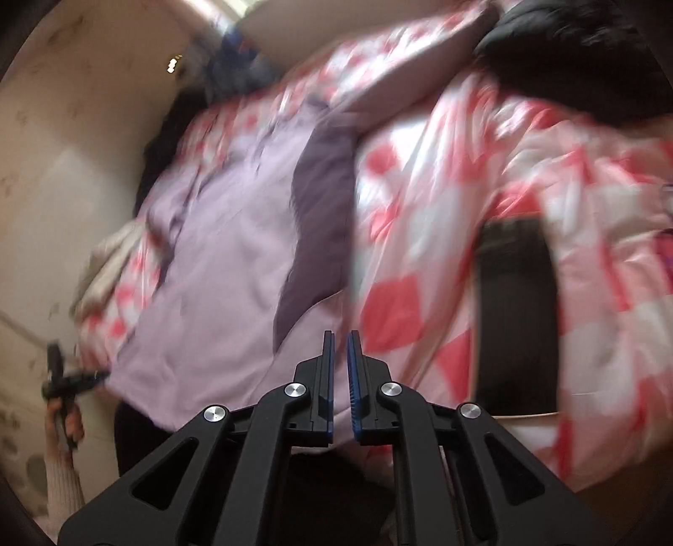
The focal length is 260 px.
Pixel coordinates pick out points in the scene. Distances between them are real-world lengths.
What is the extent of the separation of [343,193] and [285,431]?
28.6 cm

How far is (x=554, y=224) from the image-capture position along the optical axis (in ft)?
0.534

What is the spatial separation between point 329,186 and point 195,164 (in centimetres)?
81.2

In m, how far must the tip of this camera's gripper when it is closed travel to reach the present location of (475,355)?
0.108

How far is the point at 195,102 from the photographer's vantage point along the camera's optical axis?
91.7 cm

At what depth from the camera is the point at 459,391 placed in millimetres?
159

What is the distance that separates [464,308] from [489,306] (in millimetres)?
21

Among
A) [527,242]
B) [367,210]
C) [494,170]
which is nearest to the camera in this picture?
[527,242]

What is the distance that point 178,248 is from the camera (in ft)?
1.886

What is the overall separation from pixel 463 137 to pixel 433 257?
0.476 feet

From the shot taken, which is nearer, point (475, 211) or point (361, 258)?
point (475, 211)

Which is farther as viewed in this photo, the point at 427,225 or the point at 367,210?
the point at 367,210

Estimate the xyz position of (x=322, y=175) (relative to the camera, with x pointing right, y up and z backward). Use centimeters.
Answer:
(-1.7, 13.7, -34.0)

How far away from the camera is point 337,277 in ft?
0.805

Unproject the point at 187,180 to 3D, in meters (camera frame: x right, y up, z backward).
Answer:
(-0.558, 0.355, -0.822)

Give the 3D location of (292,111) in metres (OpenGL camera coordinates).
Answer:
(-0.128, 0.492, -0.665)

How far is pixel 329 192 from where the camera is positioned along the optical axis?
31.4cm

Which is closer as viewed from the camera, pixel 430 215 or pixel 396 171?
pixel 430 215

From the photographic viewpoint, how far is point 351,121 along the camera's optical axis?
0.382 meters

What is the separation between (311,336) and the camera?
0.696ft

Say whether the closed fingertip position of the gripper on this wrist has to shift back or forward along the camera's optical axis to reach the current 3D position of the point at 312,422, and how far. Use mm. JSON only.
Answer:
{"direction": "back", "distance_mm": 60}

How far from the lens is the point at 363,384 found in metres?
0.084

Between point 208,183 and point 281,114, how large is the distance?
12.91 inches

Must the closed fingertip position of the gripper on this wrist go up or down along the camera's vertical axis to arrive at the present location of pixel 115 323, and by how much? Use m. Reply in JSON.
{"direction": "down", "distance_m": 0.094}

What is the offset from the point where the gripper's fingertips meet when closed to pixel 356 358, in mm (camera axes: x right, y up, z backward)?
(8, 3, 30)

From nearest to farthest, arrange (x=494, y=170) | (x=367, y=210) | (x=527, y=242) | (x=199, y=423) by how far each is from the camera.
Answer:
(x=199, y=423)
(x=527, y=242)
(x=494, y=170)
(x=367, y=210)

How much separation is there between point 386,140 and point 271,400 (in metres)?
0.379
